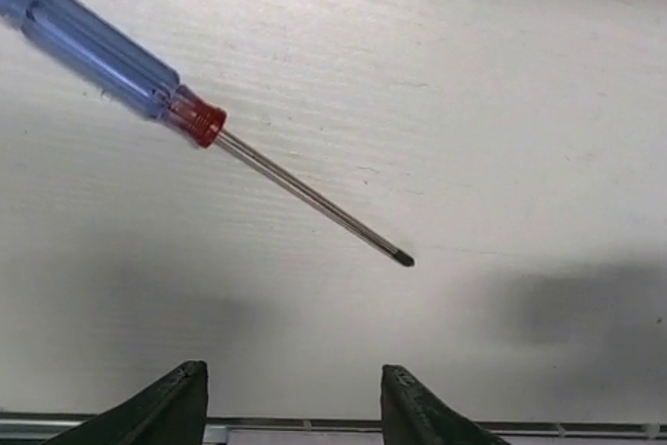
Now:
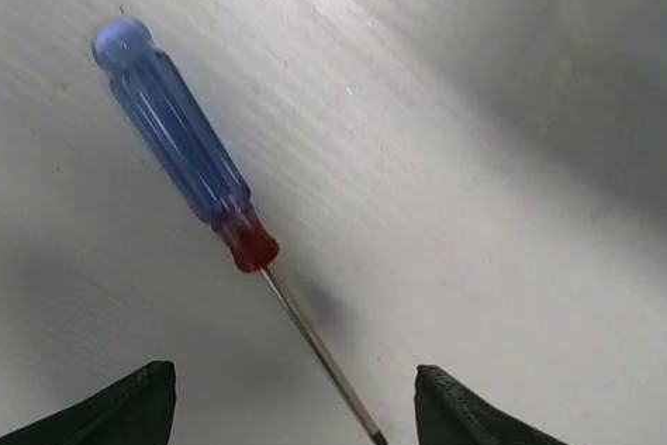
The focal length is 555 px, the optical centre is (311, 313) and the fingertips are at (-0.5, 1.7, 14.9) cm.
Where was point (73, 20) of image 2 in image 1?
out of view
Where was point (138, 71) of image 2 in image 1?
[37, 6]
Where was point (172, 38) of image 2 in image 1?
out of view
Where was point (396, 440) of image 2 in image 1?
[419, 255]
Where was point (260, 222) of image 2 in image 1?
[199, 97]
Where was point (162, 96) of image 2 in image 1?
[66, 20]
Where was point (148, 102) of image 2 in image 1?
[58, 31]
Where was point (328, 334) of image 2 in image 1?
[310, 177]
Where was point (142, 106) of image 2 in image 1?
[56, 37]
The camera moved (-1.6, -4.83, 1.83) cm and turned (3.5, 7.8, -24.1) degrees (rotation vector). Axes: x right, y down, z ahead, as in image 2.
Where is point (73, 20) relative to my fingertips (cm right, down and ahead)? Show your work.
Same point in image 1: out of view, so can't triangulate
Depth by eye ≈ 14.1 cm
Right of the camera ≈ -6.1 cm
Down from the camera ≈ -7.6 cm
Offset = (right, down, depth) − fingertips = (-6.1, -7.6, 14.1) − (-0.5, 1.7, 14.9) = (-5.6, -9.3, -0.8) cm
Between the fingers? no
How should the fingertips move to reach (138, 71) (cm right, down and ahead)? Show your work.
Same point in image 1: (37, 6)
Lens distortion: small
With the camera's turn undone = (37, 6) rotated by (-3.5, -7.8, 24.1) degrees = (102, -70)
Shift in y = -70 − 71 = -141 px
Pixels from centre = -70 − 313 = -383 px
Depth = (focal length × move down − pixels from centre × move ahead) ÷ shift = (555 × (-4.83) − (-383) × 1.83) ÷ (-141) = (-2680.65 − (-700.89)) ÷ (-141) = -1979.76 ÷ (-141) = 14.0 cm
Right of the camera = (x − centre x) × depth ÷ focal length = (138 − 311) × 14.0 ÷ 555 = -4.4 cm
Down from the camera = (y − centre y) × depth ÷ focal length = (71 − 313) × 14.0 ÷ 555 = -6.1 cm
Offset = (right, down, depth) − fingertips = (-4.4, -6.1, 14.0) − (-0.5, 1.7, 14.9) = (-3.9, -7.8, -0.9) cm
Between the fingers? no
